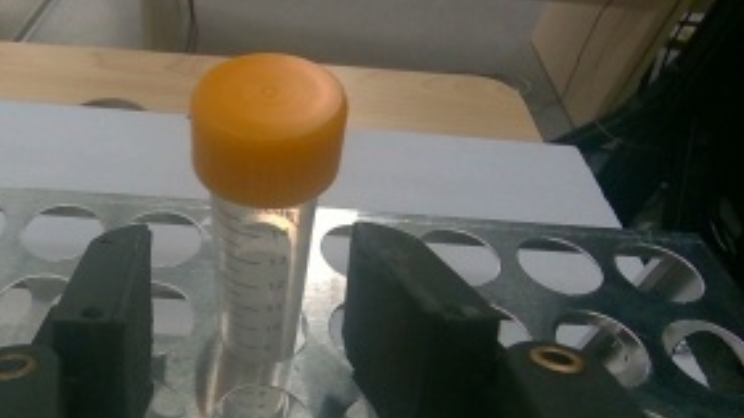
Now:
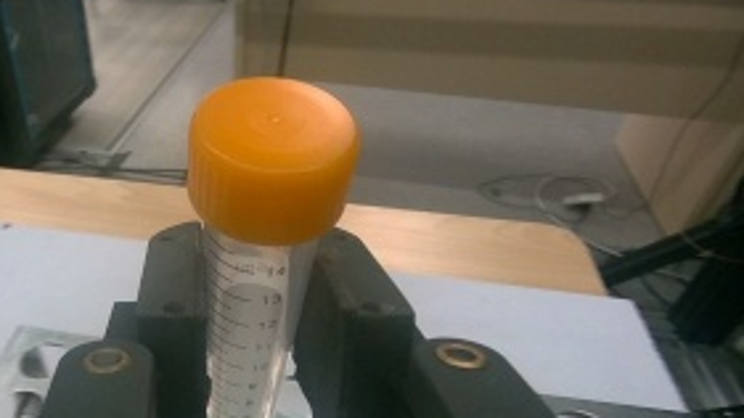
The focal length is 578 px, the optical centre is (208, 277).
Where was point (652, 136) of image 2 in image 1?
[567, 32]
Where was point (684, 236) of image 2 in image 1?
[597, 124]
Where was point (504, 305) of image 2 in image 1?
[437, 156]
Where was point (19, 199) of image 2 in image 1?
out of view
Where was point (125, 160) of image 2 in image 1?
hidden
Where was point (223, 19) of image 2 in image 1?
out of view
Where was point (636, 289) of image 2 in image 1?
hidden
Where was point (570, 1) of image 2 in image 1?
out of view
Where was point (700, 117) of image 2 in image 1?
[614, 4]
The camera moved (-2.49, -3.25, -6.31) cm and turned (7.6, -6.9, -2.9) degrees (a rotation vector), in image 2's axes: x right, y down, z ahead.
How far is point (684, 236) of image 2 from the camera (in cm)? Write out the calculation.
Match in image 1: (597, 124)
Lens distortion: small
Corrected for the turn = (597, 124) rotated by (-7.6, 6.9, 2.9) degrees = (702, 216)
Shift in y = 216 - 236 = -20 px
Pixels from centre = 216 - 277 = -61 px
Depth = (focal length * move down - pixels from centre * move ahead) / shift = (578 * (-3.25) - (-61) * (-6.31)) / (-20) = (-1878.5 - 384.91) / (-20) = -2263.41 / (-20) = 113.2 cm
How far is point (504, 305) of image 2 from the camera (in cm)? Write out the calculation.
Match in image 1: (437, 156)
Lens distortion: small
Corrected for the turn = (437, 156) rotated by (-7.6, 6.9, 2.9) degrees = (521, 244)
Shift in y = 244 - 305 = -61 px
Pixels from centre = 244 - 277 = -33 px
Depth = (focal length * move down - pixels from centre * move ahead) / shift = (578 * (-3.25) - (-33) * (-6.31)) / (-61) = (-1878.5 - 208.23) / (-61) = -2086.73 / (-61) = 34.2 cm
